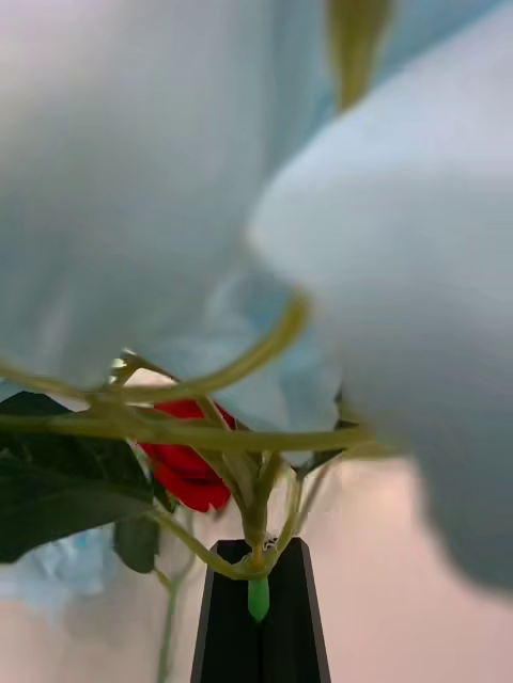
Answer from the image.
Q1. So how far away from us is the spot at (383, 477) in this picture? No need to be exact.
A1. Estimated at 29 centimeters.

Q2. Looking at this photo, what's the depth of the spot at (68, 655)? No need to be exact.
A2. Around 33 centimeters.

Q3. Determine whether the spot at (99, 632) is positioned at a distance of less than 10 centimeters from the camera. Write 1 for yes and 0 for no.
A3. 0

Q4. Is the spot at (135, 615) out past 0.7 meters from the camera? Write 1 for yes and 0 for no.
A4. 0

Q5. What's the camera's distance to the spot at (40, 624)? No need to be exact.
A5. Estimated at 34 centimeters.

